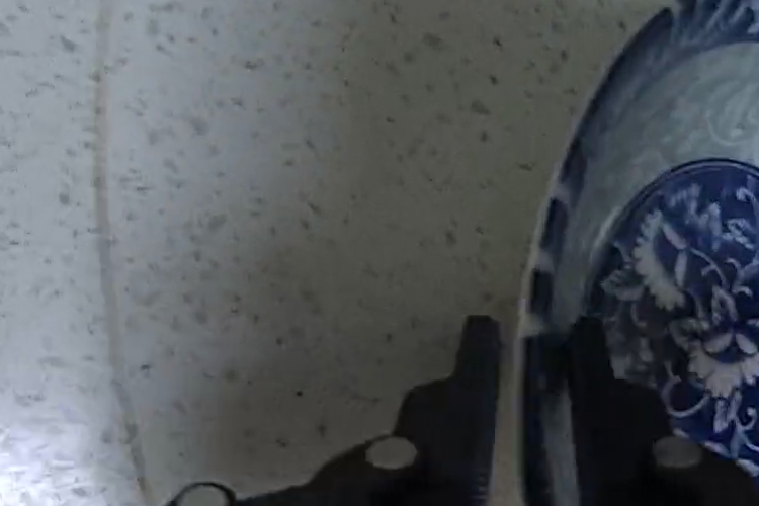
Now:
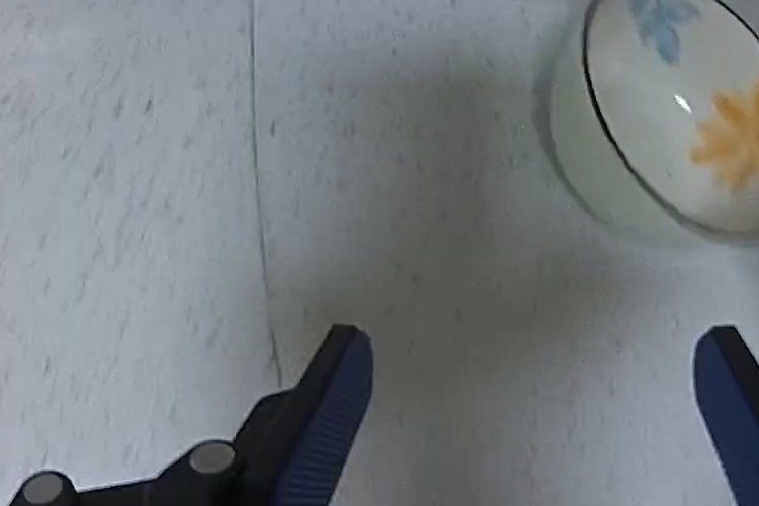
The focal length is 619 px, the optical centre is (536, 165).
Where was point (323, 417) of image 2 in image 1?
on the gripper
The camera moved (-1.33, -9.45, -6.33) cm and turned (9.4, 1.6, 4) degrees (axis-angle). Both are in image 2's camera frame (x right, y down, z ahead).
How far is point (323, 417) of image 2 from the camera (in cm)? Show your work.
Match in image 1: it moves with the camera, so can't triangulate
Depth by eye ≈ 8.3 cm
